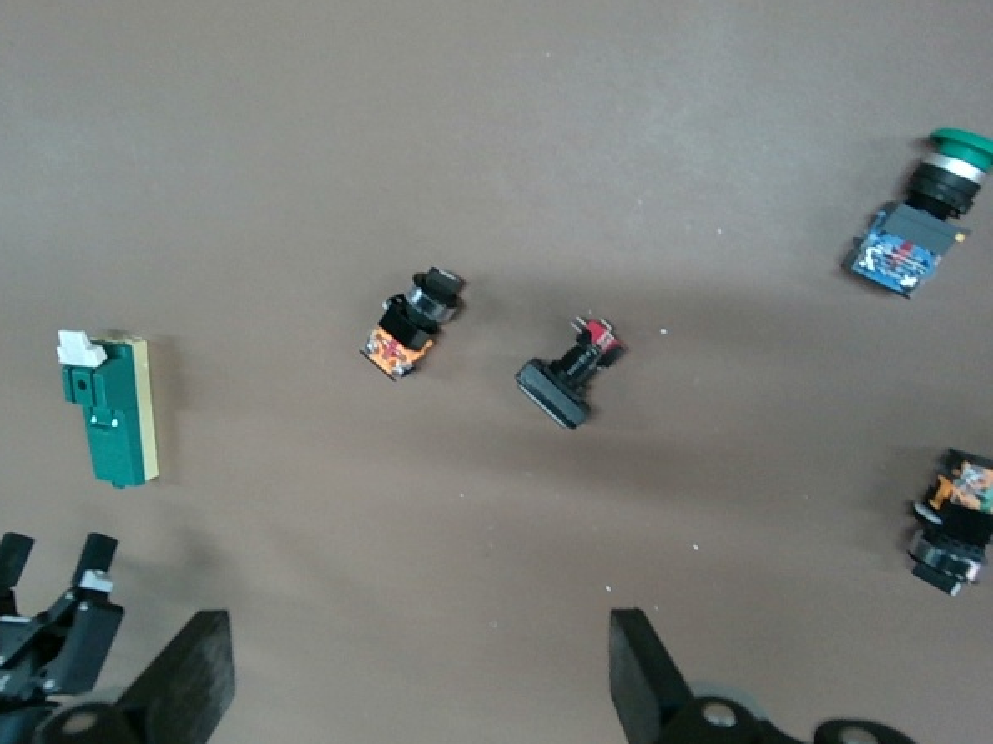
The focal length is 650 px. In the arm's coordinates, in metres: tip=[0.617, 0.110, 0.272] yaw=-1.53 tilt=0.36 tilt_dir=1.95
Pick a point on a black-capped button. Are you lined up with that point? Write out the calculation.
Black-capped button: at (564, 379)
Where the gripper would land: (583, 397)
Gap right in the picture ≈ -0.012 m
Gap up in the picture ≈ 0.011 m
Picture right, in the arm's axes = (cos(yaw), sin(yaw)) = (cos(-1.53), sin(-1.53)) = (0.041, -0.999)
Picture up, in the arm's axes = (-sin(yaw), cos(yaw)) = (0.999, 0.041)
Move = gap right × picture right + gap up × picture up = -0.012 × (0.041, -0.999) + 0.011 × (0.999, 0.041) = (0.010, 0.012) m
Target = tip + move = (0.617, 0.110) + (0.010, 0.012) = (0.627, 0.122) m
Distance to move = √(0.010² + 0.012²) = 0.016 m
Lined up (within 0.02 m)? 0.016 < 0.02, so yes
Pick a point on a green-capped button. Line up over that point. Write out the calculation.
Green-capped button: at (917, 221)
Where the gripper would land: (583, 397)
Gap right in the picture ≈ 0.168 m
Gap up in the picture ≈ 0.105 m
Picture right, in the arm's axes = (cos(yaw), sin(yaw)) = (cos(-1.53), sin(-1.53)) = (0.041, -0.999)
Picture up, in the arm's axes = (-sin(yaw), cos(yaw)) = (0.999, 0.041)
Move = gap right × picture right + gap up × picture up = 0.168 × (0.041, -0.999) + 0.105 × (0.999, 0.041) = (0.112, -0.164) m
Target = tip + move = (0.617, 0.110) + (0.112, -0.164) = (0.729, -0.054) m
Distance to move = √(0.112² + (-0.164)²) = 0.199 m
Already lined up (within 0.02 m)? 0.199 ≥ 0.02, so no
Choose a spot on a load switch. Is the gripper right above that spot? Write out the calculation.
Load switch: at (114, 411)
Where the gripper would land: (583, 397)
Gap right in the picture ≈ -0.367 m
Gap up in the picture ≈ -0.030 m
Picture right, in the arm's axes = (cos(yaw), sin(yaw)) = (cos(-1.53), sin(-1.53)) = (0.041, -0.999)
Picture up, in the arm's axes = (-sin(yaw), cos(yaw)) = (0.999, 0.041)
Move = gap right × picture right + gap up × picture up = -0.367 × (0.041, -0.999) + (-0.030) × (0.999, 0.041) = (-0.045, 0.365) m
Target = tip + move = (0.617, 0.110) + (-0.045, 0.365) = (0.572, 0.475) m
Distance to move = √((-0.045)² + 0.365²) = 0.368 m
Lined up (within 0.02 m)? 0.368 ≥ 0.02, so no
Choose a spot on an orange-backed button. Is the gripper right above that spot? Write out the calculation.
Orange-backed button: at (409, 319)
Where the gripper would land: (583, 397)
Gap right in the picture ≈ -0.113 m
Gap up in the picture ≈ 0.048 m
Picture right, in the arm's axes = (cos(yaw), sin(yaw)) = (cos(-1.53), sin(-1.53)) = (0.041, -0.999)
Picture up, in the arm's axes = (-sin(yaw), cos(yaw)) = (0.999, 0.041)
Move = gap right × picture right + gap up × picture up = -0.113 × (0.041, -0.999) + 0.048 × (0.999, 0.041) = (0.043, 0.115) m
Target = tip + move = (0.617, 0.110) + (0.043, 0.115) = (0.660, 0.225) m
Distance to move = √(0.043² + 0.115²) = 0.123 m
Lined up (within 0.02 m)? 0.123 ≥ 0.02, so no
